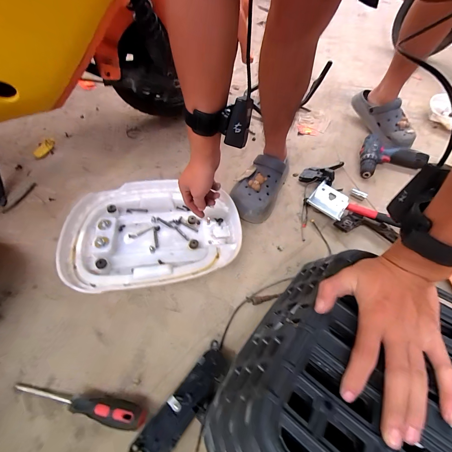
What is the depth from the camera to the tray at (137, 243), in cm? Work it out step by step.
Opposite edges: (57, 245), (240, 221)
Real size across the view ≈ 41.0 cm
Apparent size = √((240 - 57)² + (245 - 221)²) = 185 px
Focal length ≈ 240 px
Depth = focal length × real size / apparent size = 240 × 41.0 / 185 = 53.2 cm
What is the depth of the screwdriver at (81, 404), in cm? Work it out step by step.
Opposite edges: (15, 384), (145, 421)
Real size across the view ≈ 19.3 cm
Apparent size = √((145 - 15)² + (421 - 384)²) = 135 px
Depth = focal length × real size / apparent size = 240 × 19.3 / 135 = 34.3 cm
